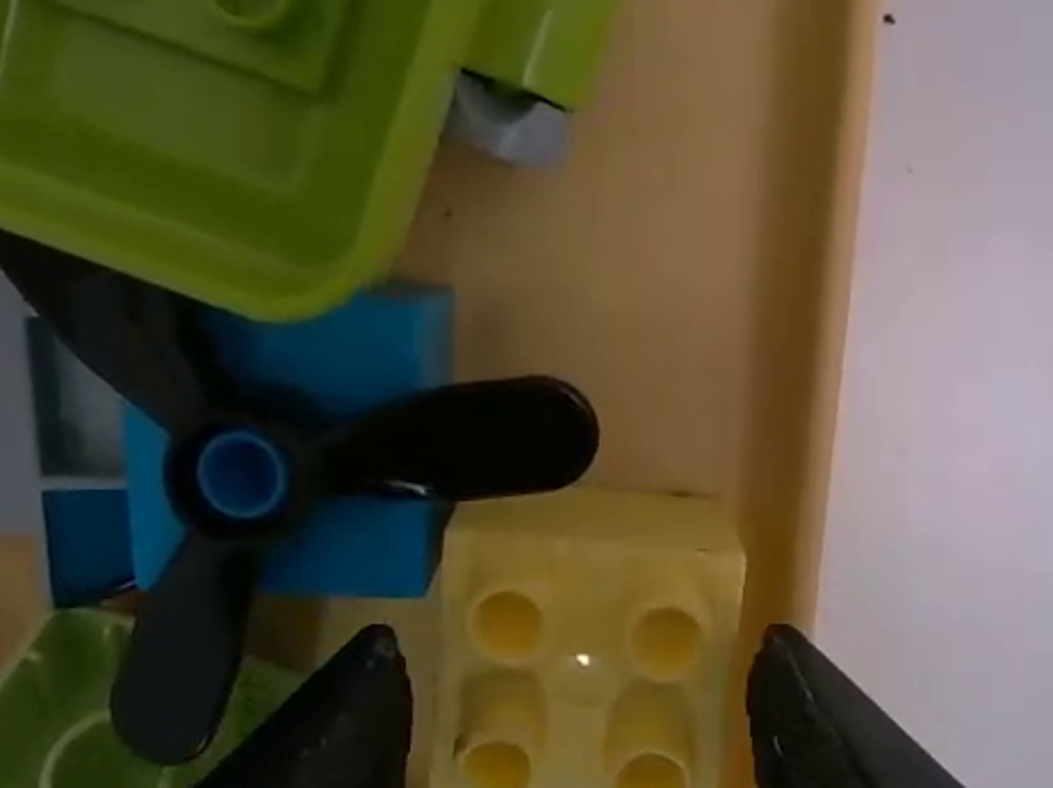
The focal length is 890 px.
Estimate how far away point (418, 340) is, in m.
0.086
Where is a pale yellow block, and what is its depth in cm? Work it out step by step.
Position in the image: (584, 711)
Edges: (436, 657), (728, 693)
Size in the image = √((728 − 436)² + (693 − 657)²) = 294 px
Actual size ≈ 3.1 cm
Depth = focal length × actual size ÷ size in the image = 890 × 3.1 ÷ 294 = 9.4 cm
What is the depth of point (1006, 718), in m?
0.117
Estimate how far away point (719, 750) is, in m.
0.095
